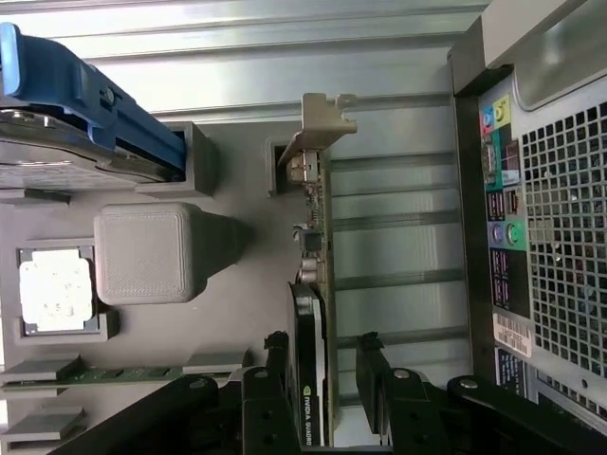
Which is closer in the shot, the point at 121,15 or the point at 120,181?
the point at 120,181

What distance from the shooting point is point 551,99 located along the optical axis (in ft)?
0.56

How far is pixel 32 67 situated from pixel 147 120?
0.219 ft

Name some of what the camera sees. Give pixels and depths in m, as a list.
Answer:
- gpu [317,237]: 0.169 m
- tray [237,313]: 0.245 m
- grey post [152,251]: 0.101 m

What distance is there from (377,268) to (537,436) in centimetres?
17.4

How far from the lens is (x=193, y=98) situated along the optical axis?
9.78 inches

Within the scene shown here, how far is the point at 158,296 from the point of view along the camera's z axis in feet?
0.33

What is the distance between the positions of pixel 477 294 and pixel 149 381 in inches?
8.13

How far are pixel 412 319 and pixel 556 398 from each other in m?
0.09

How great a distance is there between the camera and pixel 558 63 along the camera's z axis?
165 mm

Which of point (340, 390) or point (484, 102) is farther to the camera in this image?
point (340, 390)

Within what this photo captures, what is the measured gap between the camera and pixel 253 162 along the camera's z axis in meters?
0.24

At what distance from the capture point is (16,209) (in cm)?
23.8

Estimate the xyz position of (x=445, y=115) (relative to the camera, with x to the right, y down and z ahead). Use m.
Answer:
(0.095, -0.078, 0.247)

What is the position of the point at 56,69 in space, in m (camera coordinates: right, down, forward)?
(-0.060, -0.040, 0.090)

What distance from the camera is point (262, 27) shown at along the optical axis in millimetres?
247

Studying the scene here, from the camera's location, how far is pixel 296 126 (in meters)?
0.24

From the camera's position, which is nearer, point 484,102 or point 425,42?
point 484,102
